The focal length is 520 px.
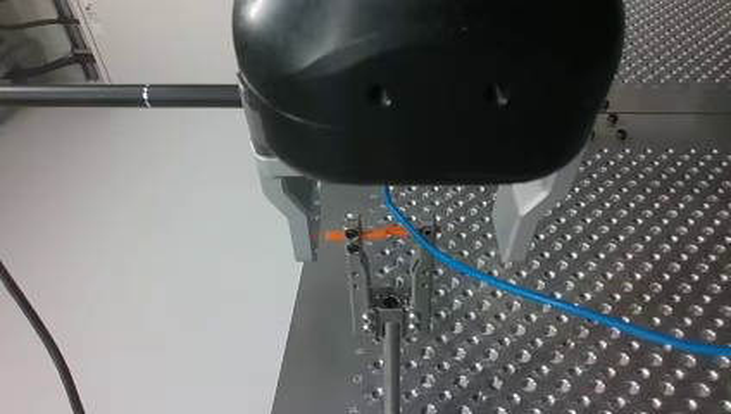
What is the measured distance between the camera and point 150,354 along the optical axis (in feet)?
3.95

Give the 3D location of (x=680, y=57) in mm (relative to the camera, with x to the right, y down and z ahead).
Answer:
(371, -199, 632)

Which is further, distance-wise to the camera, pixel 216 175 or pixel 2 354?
pixel 216 175

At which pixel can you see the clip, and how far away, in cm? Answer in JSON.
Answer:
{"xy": [357, 273], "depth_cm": 19.4}

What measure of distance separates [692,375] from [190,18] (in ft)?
5.90

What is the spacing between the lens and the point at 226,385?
1140 millimetres

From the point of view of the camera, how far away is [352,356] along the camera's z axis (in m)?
0.34

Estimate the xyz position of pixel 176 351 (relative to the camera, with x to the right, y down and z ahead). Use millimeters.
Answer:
(-448, 294, 1209)

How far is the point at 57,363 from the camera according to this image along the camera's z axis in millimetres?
262

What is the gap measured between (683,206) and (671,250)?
0.06m

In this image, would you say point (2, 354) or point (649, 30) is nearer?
point (649, 30)

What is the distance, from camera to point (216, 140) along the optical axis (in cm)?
184.9

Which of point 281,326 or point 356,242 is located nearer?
point 356,242

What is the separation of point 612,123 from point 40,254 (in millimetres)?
1500

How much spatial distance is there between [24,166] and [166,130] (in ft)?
1.54

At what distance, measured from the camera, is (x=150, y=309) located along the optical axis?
1304 millimetres

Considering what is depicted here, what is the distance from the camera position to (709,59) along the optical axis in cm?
62.6

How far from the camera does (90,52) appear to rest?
6.611 ft
